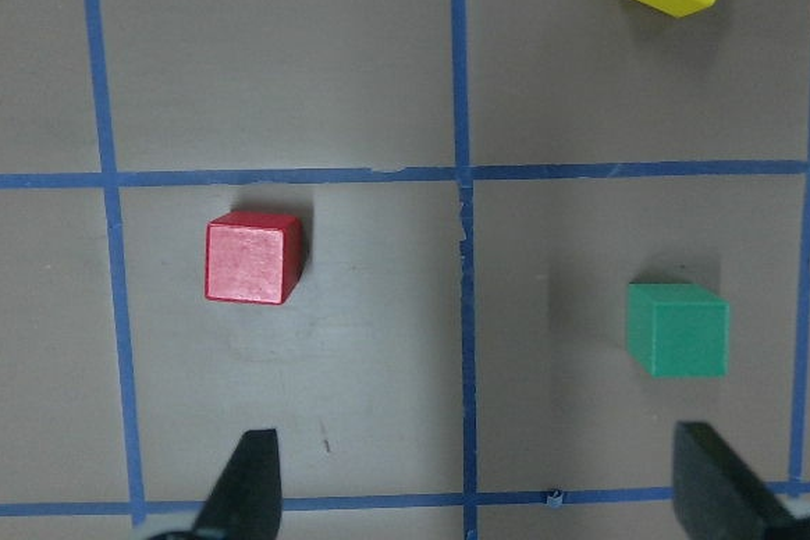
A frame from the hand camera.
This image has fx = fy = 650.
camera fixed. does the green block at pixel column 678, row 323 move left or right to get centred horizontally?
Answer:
Left
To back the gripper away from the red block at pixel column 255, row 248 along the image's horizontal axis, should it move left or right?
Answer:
Right
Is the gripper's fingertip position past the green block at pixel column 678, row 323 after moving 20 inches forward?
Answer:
Yes
